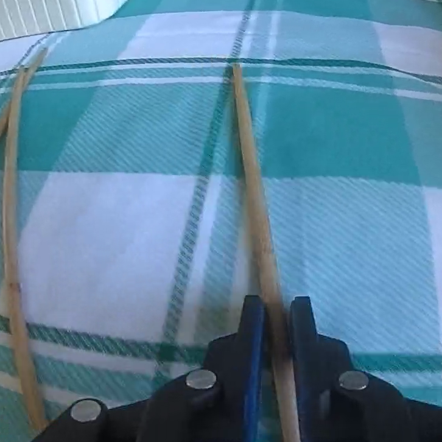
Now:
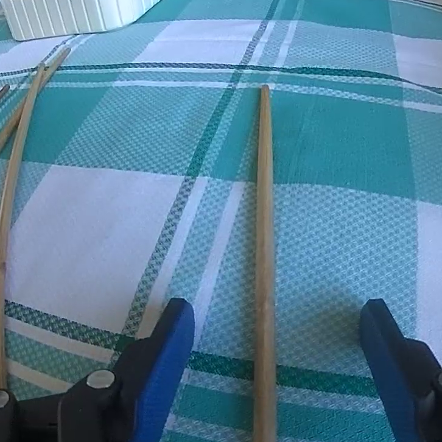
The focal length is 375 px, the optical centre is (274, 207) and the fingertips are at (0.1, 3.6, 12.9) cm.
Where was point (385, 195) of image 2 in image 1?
[394, 182]
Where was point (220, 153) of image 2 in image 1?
[228, 150]
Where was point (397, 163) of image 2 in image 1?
[400, 151]
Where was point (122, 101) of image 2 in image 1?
[114, 100]
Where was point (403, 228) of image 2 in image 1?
[415, 214]
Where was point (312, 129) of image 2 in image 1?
[314, 122]
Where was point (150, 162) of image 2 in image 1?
[158, 163]
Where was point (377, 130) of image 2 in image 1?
[376, 120]
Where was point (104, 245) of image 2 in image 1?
[124, 253]
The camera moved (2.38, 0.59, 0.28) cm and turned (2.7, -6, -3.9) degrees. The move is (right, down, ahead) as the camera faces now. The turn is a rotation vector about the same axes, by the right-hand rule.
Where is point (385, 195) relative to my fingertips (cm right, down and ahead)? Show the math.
Same point in image 1: (394, 182)
Lens distortion: small
With the camera's turn undone = (394, 182) rotated by (-2.7, 6, 3.9) degrees = (440, 209)
Parallax in x = 440 - 385 = 55 px
Pixels from centre = 440 - 274 = 166 px
Depth = (focal length * move right - pixels from centre * move ahead) / parallax = (375 * 2.38 - 166 * 0.28) / 55 = (892.5 - 46.48) / 55 = 846.02 / 55 = 15.4 cm
Right of the camera = (x - centre x) * depth / focal length = (385 - 274) * 15.4 / 375 = 4.6 cm
Down from the camera = (y - centre y) * depth / focal length = (195 - 207) * 15.4 / 375 = -0.5 cm
Offset = (right, down, depth) - fingertips = (4.6, -0.5, 15.4) - (0.1, 3.6, 12.9) = (4.5, -4.1, 2.5) cm
Between the fingers? no
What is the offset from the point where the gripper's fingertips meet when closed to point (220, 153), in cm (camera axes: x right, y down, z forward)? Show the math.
Same point in image 1: (228, 150)
Lens distortion: small
With the camera's turn undone = (228, 150) rotated by (-2.7, 6, 3.9) degrees = (271, 167)
Parallax in x = 271 - 220 = 51 px
Pixels from centre = 271 - 274 = -3 px
Depth = (focal length * move right - pixels from centre * move ahead) / parallax = (375 * 2.38 - (-3) * 0.28) / 51 = (892.5 - (-0.84)) / 51 = 893.34 / 51 = 17.5 cm
Right of the camera = (x - centre x) * depth / focal length = (220 - 274) * 17.5 / 375 = -2.5 cm
Down from the camera = (y - centre y) * depth / focal length = (153 - 207) * 17.5 / 375 = -2.5 cm
Offset = (right, down, depth) - fingertips = (-2.5, -2.5, 17.5) - (0.1, 3.6, 12.9) = (-2.6, -6.1, 4.6) cm
Between the fingers? no
